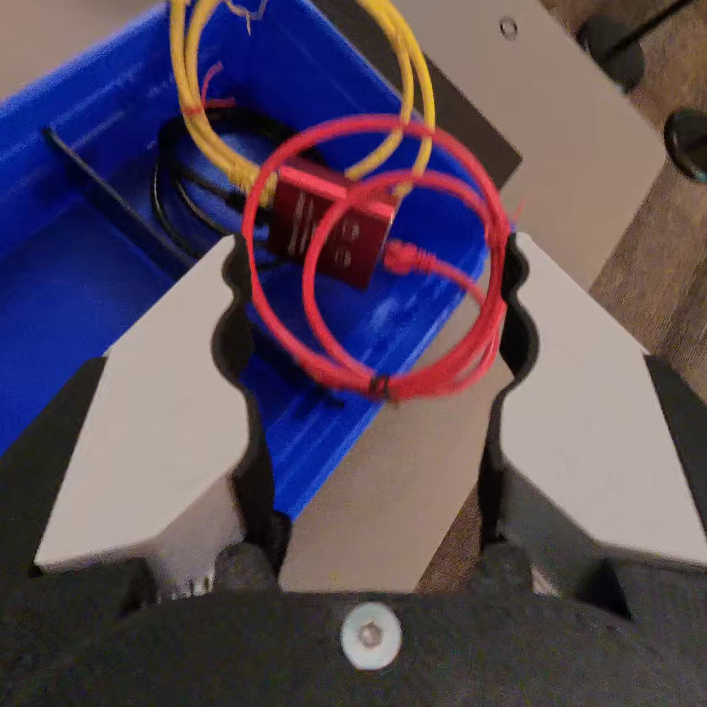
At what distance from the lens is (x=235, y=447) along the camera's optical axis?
0.250 ft

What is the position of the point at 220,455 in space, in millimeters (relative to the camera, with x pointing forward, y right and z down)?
(75, -18, 13)

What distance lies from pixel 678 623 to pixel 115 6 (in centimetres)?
42.0

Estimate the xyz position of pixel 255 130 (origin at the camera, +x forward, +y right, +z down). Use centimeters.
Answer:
(34.0, -6.8, -15.9)

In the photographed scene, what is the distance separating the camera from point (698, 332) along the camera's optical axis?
1415 mm

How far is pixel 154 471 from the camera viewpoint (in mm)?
74

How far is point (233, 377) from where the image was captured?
0.351 feet

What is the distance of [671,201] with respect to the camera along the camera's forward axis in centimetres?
141.8

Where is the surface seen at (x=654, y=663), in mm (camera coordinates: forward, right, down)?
(51, 28, 28)

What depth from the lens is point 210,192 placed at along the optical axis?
0.302m

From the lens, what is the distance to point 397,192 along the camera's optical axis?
0.277m

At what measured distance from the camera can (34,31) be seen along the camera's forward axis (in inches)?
11.95

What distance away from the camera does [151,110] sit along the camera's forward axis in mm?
285

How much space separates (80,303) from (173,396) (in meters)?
0.262

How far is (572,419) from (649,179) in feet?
1.628
